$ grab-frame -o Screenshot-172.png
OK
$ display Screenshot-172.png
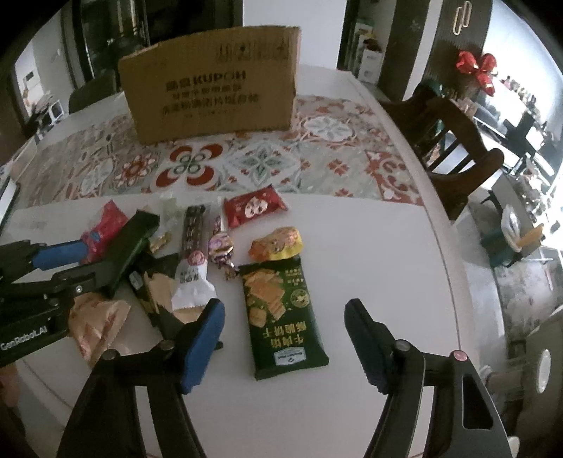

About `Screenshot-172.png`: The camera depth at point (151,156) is 24.6cm.
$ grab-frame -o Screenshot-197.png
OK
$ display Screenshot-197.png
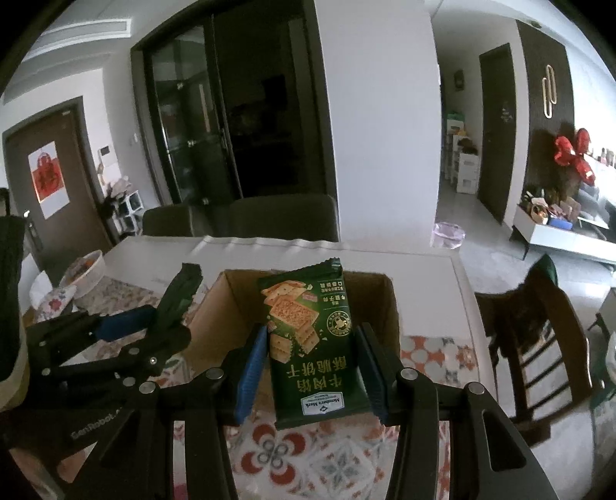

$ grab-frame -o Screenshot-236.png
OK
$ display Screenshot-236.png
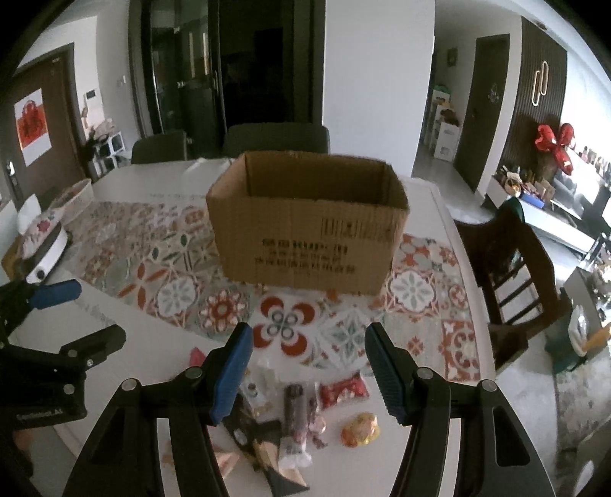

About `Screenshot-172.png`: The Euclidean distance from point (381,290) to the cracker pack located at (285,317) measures 8.5cm.
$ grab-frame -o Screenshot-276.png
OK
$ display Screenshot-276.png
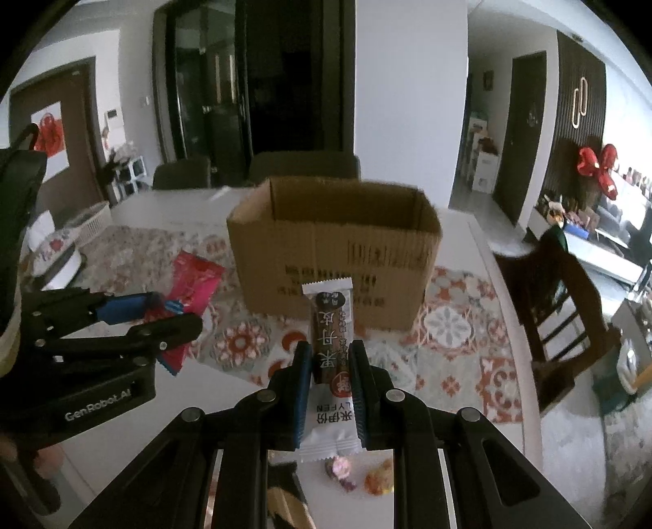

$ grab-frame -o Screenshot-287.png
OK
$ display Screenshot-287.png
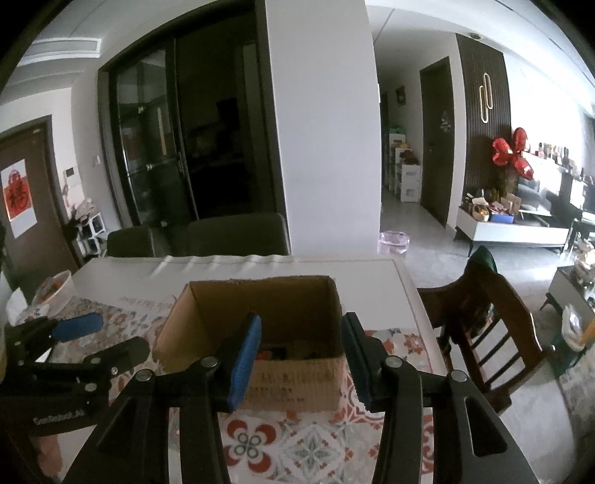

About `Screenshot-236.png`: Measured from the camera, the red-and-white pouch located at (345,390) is 22.4cm away.
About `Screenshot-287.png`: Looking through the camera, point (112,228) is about 160.4cm away.
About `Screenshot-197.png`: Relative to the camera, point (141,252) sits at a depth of 77.1cm.
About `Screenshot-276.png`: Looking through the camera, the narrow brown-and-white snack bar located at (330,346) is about 11.5cm away.
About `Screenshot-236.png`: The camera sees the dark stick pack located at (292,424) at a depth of 19.5cm.
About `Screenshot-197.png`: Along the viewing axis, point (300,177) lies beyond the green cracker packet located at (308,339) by 140.6cm.
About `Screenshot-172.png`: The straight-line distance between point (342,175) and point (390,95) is 308.1cm.
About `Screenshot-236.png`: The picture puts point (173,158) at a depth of 75.4cm.
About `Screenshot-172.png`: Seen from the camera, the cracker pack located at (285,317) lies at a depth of 14.2cm.
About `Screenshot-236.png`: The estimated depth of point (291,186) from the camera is 36.9cm.
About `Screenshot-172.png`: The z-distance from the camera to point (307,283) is 16.7cm.
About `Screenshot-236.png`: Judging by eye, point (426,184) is 60.2cm from the camera.
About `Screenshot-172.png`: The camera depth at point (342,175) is 23.2cm.
